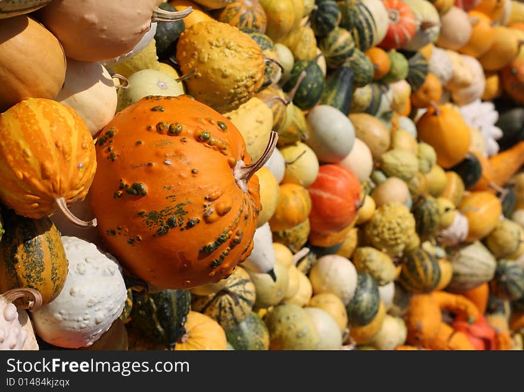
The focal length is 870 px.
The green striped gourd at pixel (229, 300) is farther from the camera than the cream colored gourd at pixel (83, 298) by 0.341 meters.
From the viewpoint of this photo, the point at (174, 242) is 0.764 meters away.
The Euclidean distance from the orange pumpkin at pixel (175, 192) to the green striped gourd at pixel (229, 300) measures 0.341 meters.
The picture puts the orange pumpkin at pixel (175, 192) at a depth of 0.757 meters.
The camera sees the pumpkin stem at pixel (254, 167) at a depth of 0.805 meters.
